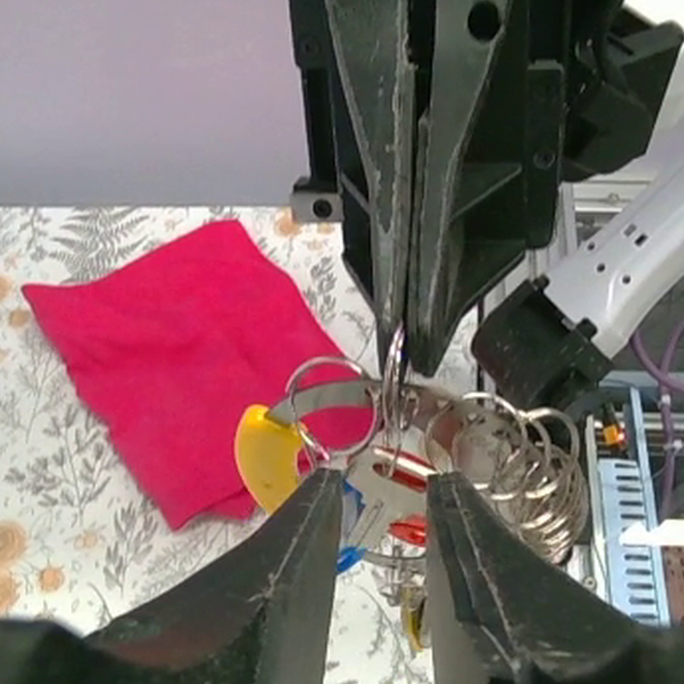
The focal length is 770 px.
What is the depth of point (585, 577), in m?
0.556
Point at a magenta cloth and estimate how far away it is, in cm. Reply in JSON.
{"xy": [191, 336], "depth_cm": 66.6}
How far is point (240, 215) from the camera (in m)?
0.787
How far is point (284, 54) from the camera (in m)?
0.717
